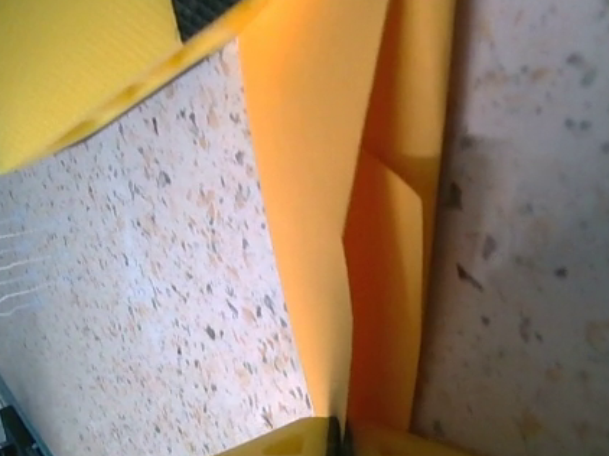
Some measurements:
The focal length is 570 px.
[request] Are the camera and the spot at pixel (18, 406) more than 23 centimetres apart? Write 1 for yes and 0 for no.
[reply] 1
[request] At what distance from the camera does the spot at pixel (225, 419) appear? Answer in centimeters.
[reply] 13.8 centimetres.
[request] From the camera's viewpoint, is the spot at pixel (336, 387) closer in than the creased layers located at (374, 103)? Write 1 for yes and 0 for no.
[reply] 0
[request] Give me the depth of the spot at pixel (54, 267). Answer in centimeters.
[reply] 23.6 centimetres.
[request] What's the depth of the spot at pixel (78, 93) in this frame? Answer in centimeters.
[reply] 8.0 centimetres.
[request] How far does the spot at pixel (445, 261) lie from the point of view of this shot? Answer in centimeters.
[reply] 7.1 centimetres.
